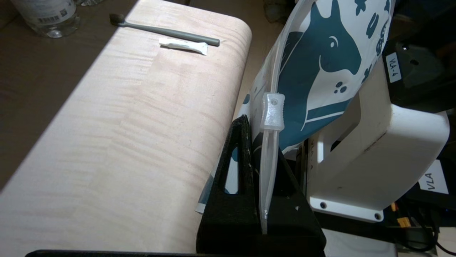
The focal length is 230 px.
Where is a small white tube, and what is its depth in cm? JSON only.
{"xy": [184, 45], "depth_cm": 35.2}
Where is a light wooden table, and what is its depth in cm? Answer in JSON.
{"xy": [125, 142], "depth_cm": 27.4}
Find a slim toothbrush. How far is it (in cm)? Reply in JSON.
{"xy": [167, 32], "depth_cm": 36.6}
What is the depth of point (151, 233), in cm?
23.1
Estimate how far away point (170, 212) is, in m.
0.243
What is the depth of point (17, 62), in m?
0.313
